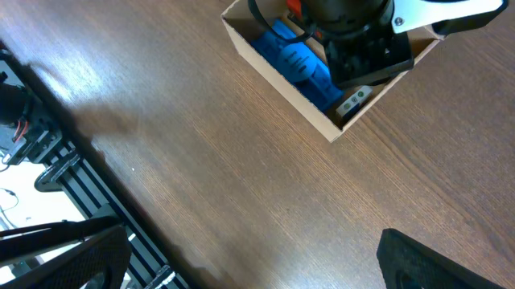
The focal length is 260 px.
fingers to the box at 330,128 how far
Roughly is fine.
Close to 21 centimeters.

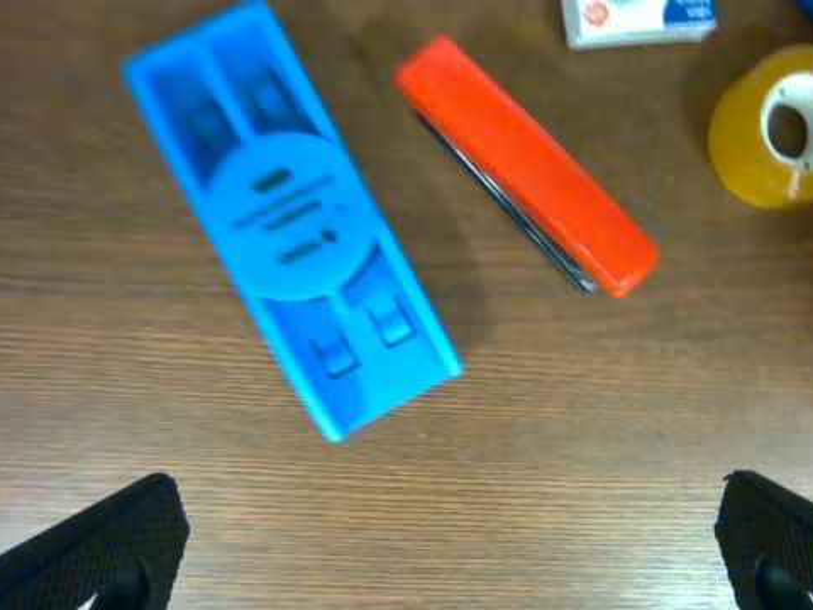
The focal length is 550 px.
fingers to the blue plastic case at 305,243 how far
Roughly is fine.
Close to 11 centimeters.

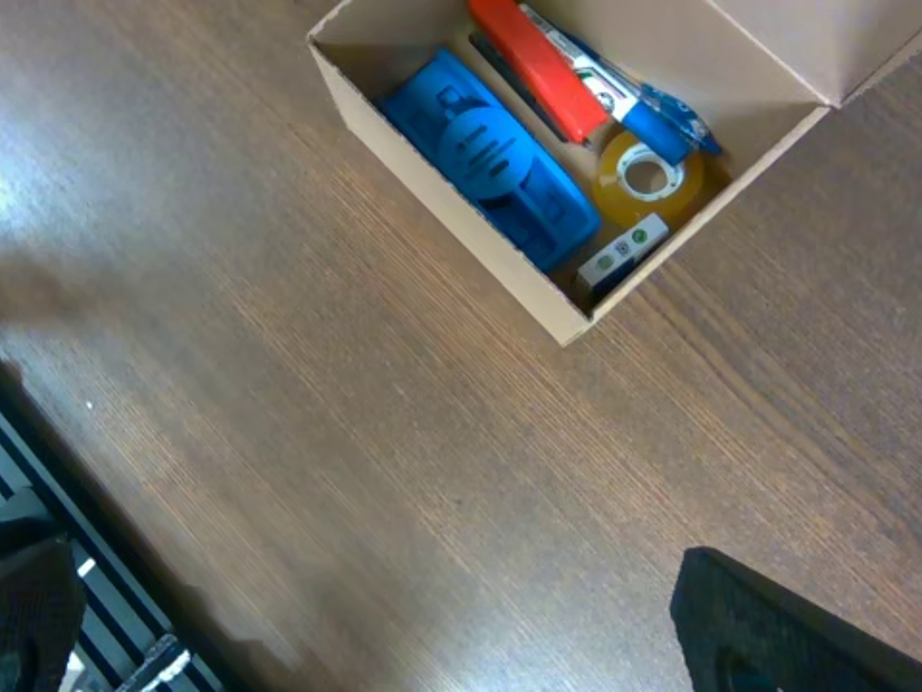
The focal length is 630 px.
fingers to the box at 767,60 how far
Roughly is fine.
Close to 29 centimeters.

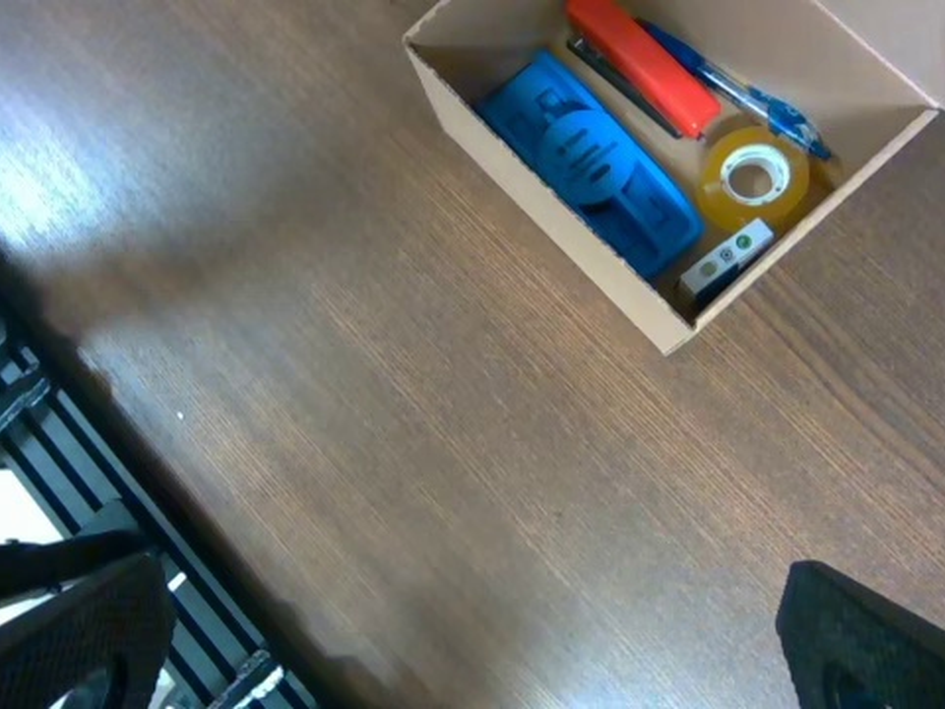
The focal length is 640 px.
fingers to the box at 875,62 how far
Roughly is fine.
Close to 29 centimeters.

